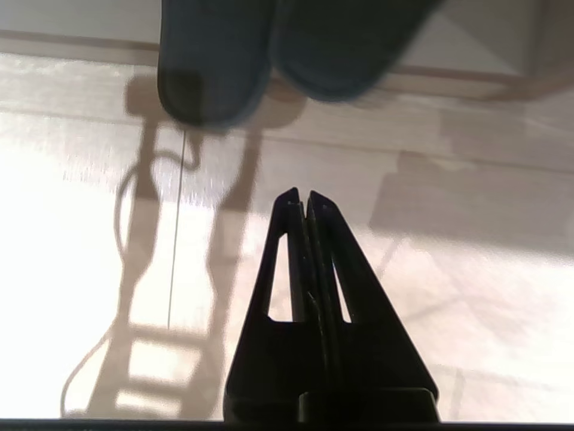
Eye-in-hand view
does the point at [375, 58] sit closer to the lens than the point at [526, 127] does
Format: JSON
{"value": true}
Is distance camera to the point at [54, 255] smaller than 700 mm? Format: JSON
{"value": true}
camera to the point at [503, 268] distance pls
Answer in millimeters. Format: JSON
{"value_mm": 344}
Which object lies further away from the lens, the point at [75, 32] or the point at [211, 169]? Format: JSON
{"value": "point at [211, 169]"}
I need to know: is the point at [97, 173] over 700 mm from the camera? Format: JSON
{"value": false}
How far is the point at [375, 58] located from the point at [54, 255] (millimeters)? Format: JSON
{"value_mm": 351}
